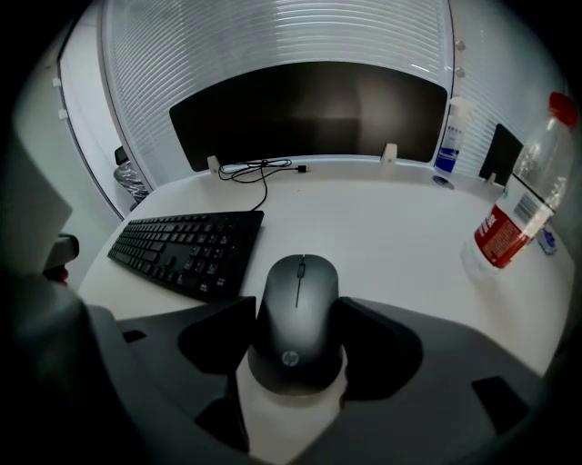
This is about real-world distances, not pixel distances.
The point at (192, 272) and the point at (315, 166) are 0.34 metres apart.
The camera's distance to the point at (257, 178) comes out to 0.32 metres.
The depth of the point at (200, 301) is 0.12 metres.
